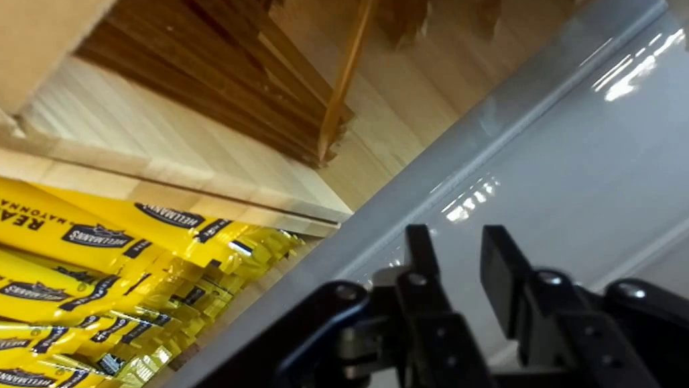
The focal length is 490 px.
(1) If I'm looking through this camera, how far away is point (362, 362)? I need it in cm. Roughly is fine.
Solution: around 12 centimetres
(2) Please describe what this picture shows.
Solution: The picture shows a dark robotic gripper over a glossy grey surface, beside a wooden organiser that holds yellow Hellmann's mayonnaise sachets and thin brown items.
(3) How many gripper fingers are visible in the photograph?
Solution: Two gripper fingers.
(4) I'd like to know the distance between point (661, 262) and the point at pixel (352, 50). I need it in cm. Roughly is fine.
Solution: around 21 centimetres
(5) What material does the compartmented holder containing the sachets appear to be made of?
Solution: The holder appears to be made of light-coloured wood.
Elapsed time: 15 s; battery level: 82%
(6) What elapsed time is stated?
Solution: The stated elapsed time is 15 seconds.
